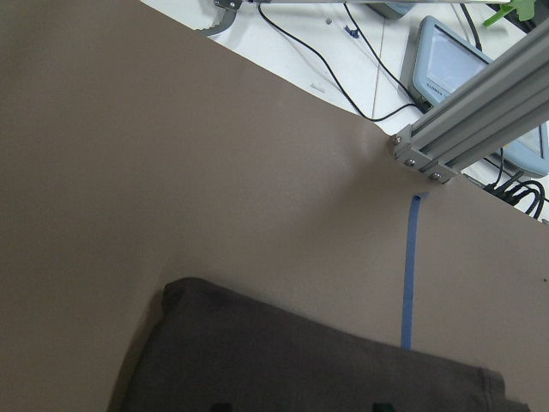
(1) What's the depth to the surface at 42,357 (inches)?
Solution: 8.3 inches
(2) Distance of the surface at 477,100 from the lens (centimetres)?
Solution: 34.7 centimetres
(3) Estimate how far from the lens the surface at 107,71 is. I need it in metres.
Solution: 0.289 metres
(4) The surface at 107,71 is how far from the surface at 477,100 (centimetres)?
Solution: 30.3 centimetres
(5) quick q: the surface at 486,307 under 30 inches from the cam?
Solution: yes
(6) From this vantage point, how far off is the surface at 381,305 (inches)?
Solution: 12.9 inches
